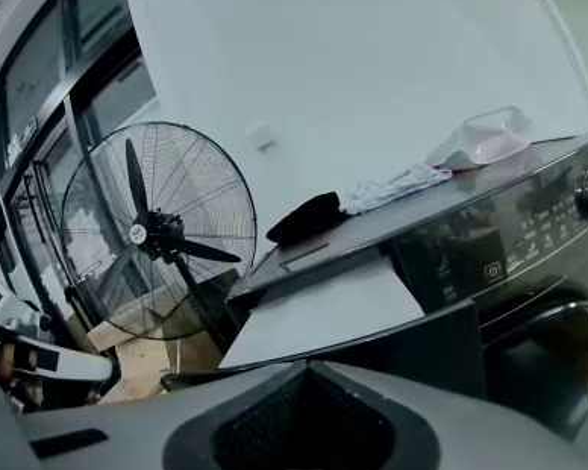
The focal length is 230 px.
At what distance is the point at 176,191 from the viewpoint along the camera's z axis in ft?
2.71

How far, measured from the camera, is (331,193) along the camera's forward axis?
23.71 inches

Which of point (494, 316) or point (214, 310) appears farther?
point (214, 310)

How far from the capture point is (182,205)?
0.83 meters

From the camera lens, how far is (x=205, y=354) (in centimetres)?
117.6

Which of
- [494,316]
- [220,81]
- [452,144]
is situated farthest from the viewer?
[220,81]

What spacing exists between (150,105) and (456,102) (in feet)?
5.77

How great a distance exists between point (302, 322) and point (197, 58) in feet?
4.09

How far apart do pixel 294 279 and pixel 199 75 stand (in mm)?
1136

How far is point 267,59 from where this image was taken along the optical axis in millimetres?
882

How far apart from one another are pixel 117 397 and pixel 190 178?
122.0 cm

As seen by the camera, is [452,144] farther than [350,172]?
No

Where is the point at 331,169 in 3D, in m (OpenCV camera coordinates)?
(0.152, -0.276, 0.933)

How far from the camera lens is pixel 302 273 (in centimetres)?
23.8

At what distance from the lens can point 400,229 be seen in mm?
203

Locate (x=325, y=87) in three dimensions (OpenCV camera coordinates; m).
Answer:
(0.122, -0.621, 0.875)

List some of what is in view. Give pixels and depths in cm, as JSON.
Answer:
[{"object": "drawer", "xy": [323, 307], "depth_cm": 20.6}]

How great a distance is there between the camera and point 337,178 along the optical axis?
935 mm
